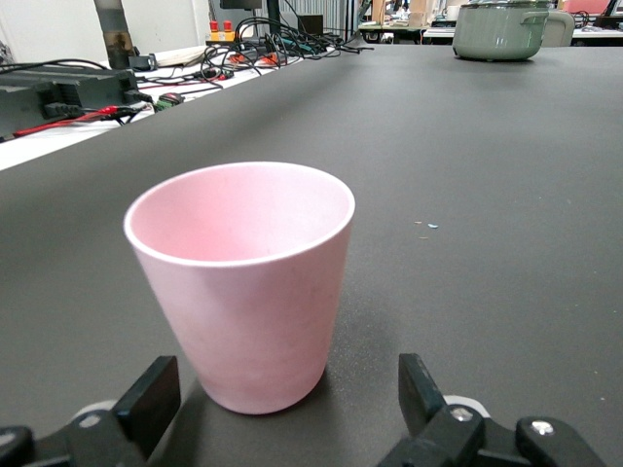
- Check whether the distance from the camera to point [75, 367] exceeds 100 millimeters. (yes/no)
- yes
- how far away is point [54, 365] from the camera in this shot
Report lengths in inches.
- 6.7 inches
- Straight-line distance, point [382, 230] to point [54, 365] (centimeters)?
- 20.4 centimeters
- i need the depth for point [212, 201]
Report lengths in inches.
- 6.2 inches
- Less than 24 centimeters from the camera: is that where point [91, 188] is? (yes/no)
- no
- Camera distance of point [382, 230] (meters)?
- 0.270 meters
